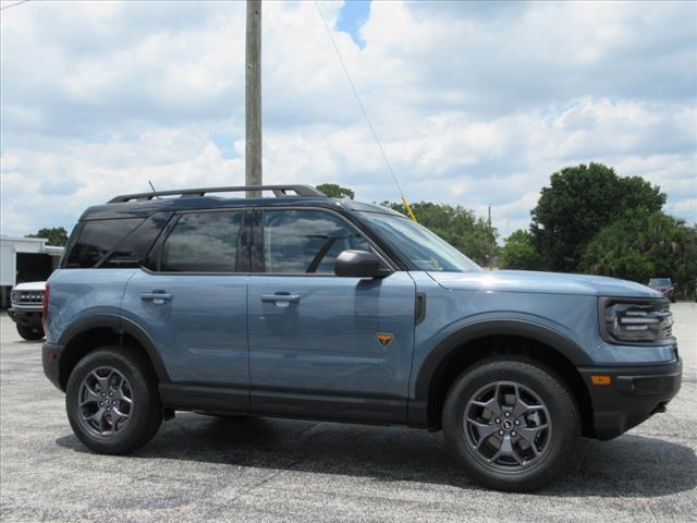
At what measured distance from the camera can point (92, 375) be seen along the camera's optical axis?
5.71m

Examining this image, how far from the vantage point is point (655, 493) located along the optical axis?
4473mm

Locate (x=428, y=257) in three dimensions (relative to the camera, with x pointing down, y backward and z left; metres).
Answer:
(-0.03, -5.14, -0.56)

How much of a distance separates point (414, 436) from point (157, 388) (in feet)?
7.03

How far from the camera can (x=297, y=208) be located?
5.29 meters

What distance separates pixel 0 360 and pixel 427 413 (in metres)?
10.4

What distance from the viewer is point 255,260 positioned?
5301mm

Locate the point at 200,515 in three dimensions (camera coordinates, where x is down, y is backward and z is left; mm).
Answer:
(1438, -4133, 835)

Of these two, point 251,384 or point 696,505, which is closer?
point 696,505

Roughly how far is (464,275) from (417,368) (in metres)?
0.68

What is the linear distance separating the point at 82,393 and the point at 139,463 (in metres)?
0.79

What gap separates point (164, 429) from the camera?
21.5ft

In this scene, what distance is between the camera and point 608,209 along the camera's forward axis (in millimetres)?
65812

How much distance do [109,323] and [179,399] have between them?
2.73 ft

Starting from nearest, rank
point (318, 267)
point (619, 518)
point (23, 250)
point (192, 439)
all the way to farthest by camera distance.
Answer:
point (619, 518)
point (318, 267)
point (192, 439)
point (23, 250)

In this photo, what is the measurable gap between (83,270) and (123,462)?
1561 mm

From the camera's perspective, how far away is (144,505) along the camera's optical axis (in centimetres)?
436

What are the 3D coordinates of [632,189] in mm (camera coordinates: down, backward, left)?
(-6547, -66062, -25645)

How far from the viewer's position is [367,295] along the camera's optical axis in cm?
482

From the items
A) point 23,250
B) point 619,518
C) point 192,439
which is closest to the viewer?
point 619,518

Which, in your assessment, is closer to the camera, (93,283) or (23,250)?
(93,283)

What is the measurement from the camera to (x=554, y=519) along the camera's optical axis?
4.01 m

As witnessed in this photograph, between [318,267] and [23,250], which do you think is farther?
[23,250]
